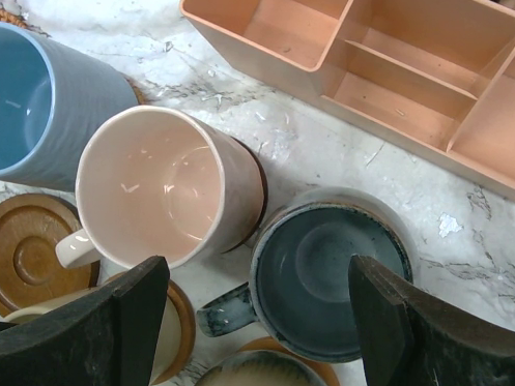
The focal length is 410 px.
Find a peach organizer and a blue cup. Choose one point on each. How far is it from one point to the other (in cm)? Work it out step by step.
Peach organizer: at (448, 105), depth ≈ 24.1 cm
Blue cup: at (27, 99), depth ≈ 30.8 cm
Gap in the image plane ≈ 29.3 cm
Depth gap = 30.8 − 24.1 = 6.7 cm
Distance = √(gap in the image plane² + depth gap²) = √(29.3² + 6.7²) = 30.1 cm
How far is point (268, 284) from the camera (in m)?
0.21
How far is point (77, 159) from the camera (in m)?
0.26
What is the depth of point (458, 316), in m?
0.09
